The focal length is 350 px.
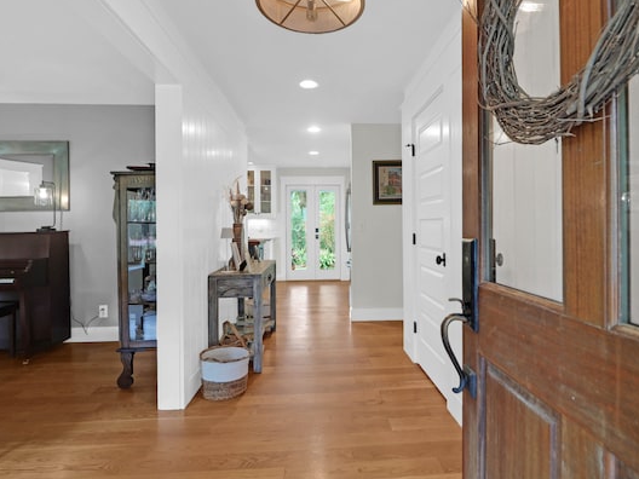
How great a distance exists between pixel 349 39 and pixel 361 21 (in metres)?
0.21

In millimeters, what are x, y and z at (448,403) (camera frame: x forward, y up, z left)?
(2189, -1029, -814)

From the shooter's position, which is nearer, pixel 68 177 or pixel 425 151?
pixel 425 151

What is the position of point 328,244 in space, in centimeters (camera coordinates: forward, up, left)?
(760, -11, -21)

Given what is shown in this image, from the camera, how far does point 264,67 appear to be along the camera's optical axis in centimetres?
266

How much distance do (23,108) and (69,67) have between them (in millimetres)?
1253

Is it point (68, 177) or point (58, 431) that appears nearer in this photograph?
point (58, 431)

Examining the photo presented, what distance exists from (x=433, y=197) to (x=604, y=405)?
213cm

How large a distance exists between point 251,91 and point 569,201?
121 inches

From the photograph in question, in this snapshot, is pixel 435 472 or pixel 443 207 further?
pixel 443 207

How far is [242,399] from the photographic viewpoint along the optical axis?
7.96 feet

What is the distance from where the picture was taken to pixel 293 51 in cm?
241

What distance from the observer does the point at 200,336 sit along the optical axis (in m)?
2.69

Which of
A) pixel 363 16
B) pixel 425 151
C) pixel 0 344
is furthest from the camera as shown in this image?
pixel 0 344

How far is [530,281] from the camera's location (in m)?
0.70

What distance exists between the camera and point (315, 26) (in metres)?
1.47

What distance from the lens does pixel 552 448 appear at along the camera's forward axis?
0.58 m

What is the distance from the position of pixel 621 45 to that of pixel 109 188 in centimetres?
400

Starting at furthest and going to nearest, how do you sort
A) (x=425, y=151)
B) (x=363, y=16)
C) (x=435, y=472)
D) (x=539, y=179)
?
1. (x=425, y=151)
2. (x=363, y=16)
3. (x=435, y=472)
4. (x=539, y=179)

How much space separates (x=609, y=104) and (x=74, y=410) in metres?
2.99

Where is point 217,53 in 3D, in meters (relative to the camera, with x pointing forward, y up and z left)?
(2.48, 1.28, 0.69)

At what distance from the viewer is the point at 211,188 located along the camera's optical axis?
9.77 feet

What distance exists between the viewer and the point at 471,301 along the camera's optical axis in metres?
0.82
